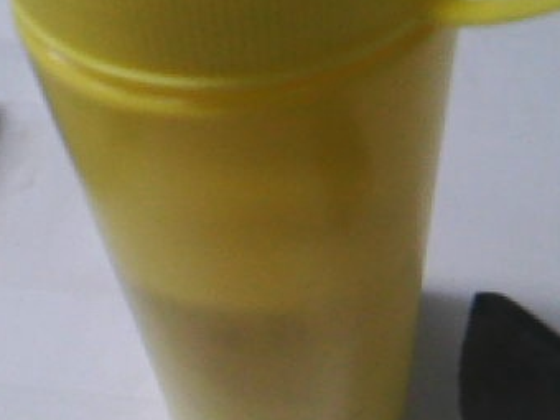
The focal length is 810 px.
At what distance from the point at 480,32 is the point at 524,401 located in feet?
0.734

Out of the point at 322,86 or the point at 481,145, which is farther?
the point at 481,145

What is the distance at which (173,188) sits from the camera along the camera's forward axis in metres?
0.106

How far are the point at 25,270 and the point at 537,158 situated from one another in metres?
0.165

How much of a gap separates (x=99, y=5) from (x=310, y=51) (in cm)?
2.3

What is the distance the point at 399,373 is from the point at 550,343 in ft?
0.282

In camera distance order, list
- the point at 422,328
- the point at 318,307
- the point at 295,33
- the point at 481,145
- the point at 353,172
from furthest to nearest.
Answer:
1. the point at 481,145
2. the point at 422,328
3. the point at 318,307
4. the point at 353,172
5. the point at 295,33

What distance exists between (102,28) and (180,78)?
0.010 metres

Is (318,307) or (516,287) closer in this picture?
(318,307)

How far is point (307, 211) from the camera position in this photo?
4.37 inches

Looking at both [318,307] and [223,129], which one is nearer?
[223,129]

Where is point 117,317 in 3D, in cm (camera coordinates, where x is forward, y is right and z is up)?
(23.8, -4.7, -3.1)

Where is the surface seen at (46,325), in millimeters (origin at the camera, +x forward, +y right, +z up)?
(237, -68, -34)

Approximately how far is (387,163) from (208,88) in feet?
0.107

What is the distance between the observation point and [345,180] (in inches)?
4.28

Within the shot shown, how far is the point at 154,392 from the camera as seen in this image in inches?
8.81

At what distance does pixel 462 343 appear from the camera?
0.229 metres

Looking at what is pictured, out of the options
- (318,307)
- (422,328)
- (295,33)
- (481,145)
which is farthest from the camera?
(481,145)

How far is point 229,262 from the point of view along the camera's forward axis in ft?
0.390

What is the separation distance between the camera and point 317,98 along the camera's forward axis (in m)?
0.094

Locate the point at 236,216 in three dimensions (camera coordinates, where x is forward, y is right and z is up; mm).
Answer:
(109, -6, -1)

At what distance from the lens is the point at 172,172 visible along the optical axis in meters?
0.103

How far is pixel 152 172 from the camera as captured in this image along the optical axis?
10.4cm
